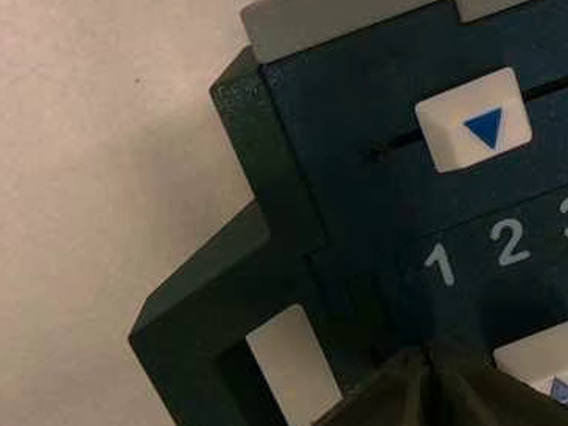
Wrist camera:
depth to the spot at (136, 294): 239 mm
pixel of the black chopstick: Not in the image
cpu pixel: No cpu in this image
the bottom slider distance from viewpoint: 133 mm
